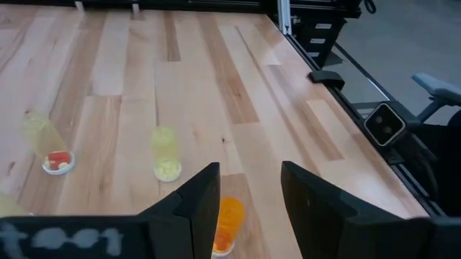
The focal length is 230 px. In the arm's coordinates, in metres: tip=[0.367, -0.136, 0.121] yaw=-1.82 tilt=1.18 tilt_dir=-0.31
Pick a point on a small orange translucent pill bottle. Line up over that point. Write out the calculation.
Small orange translucent pill bottle: at (231, 216)
Spot straight below the gripper: (233, 232)
Error right in the picture ≈ -0.002 m
Error up in the picture ≈ 0.010 m
Picture right, in the arm's axes = (cos(yaw), sin(yaw)) = (cos(-1.82), sin(-1.82)) = (-0.247, -0.969)
Picture up, in the arm's axes = (-sin(yaw), cos(yaw)) = (0.969, -0.247)
Move = error right · picture right + error up · picture up = -0.002 · (-0.247, -0.969) + 0.010 · (0.969, -0.247) = (0.010, -0.001) m
Goal = tip + move = (0.367, -0.136) + (0.010, -0.001) = (0.377, -0.137) m
Distance to move = √(0.010² + (-0.001)²) = 0.010 m
Lined up before moving (within 0.02 m)? 0.010 < 0.02, so yes
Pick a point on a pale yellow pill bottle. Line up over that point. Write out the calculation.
Pale yellow pill bottle: at (163, 139)
Spot straight below the gripper: (233, 232)
Error right in the picture ≈ -0.061 m
Error up in the picture ≈ 0.073 m
Picture right, in the arm's axes = (cos(yaw), sin(yaw)) = (cos(-1.82), sin(-1.82)) = (-0.247, -0.969)
Picture up, in the arm's axes = (-sin(yaw), cos(yaw)) = (0.969, -0.247)
Move = error right · picture right + error up · picture up = -0.061 · (-0.247, -0.969) + 0.073 · (0.969, -0.247) = (0.086, 0.041) m
Goal = tip + move = (0.367, -0.136) + (0.086, 0.041) = (0.453, -0.095) m
Distance to move = √(0.086² + 0.041²) = 0.095 m
Lined up before moving (within 0.02 m)? 0.095 ≥ 0.02, so no
